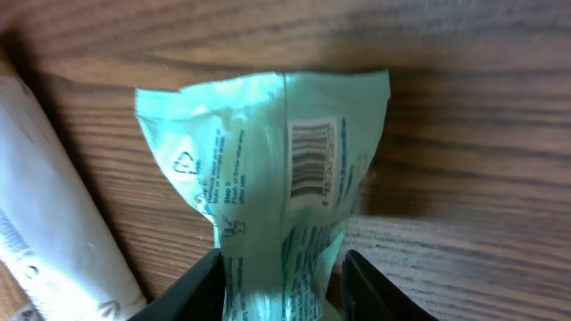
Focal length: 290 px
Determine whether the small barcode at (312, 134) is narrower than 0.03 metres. yep
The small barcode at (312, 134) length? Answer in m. 0.021 metres
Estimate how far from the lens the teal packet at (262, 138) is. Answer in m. 0.084 metres
